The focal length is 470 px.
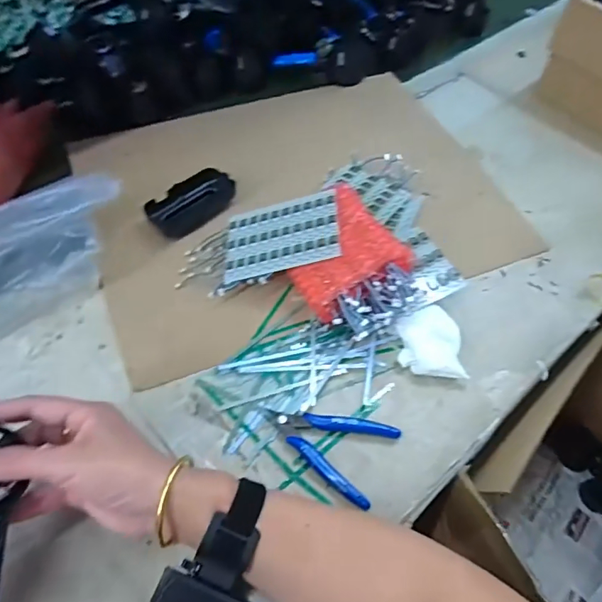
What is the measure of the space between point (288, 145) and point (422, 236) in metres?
0.28

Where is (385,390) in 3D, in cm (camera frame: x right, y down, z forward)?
(8.4, 9.0, 45.8)

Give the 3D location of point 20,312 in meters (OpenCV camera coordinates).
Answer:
(-0.299, 0.015, 0.518)

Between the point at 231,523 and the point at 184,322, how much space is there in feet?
0.79

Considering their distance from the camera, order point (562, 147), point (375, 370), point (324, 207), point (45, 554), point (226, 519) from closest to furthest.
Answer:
1. point (226, 519)
2. point (45, 554)
3. point (375, 370)
4. point (324, 207)
5. point (562, 147)

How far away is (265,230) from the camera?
53.4 centimetres

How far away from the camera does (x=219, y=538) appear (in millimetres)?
307

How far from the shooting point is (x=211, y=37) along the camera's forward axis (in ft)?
2.75

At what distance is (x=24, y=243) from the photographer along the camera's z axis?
0.46 m

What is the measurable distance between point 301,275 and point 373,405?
15.0 centimetres

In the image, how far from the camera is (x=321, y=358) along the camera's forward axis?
47.5 cm

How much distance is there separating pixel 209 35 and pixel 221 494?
782mm

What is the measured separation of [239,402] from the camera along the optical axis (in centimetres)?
44.5

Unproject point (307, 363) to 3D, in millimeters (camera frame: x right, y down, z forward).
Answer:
(7, 64, 471)

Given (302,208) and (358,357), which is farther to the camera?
(302,208)

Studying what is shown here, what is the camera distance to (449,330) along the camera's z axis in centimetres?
47.3

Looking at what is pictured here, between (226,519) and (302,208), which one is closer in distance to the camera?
(226,519)

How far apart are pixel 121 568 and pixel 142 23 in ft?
2.62

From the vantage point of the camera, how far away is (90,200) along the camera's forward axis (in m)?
0.52

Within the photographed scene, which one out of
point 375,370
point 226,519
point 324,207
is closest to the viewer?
point 226,519

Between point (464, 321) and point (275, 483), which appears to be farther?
point (464, 321)

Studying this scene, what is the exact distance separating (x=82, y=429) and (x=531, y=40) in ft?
3.13

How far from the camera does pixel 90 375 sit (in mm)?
454
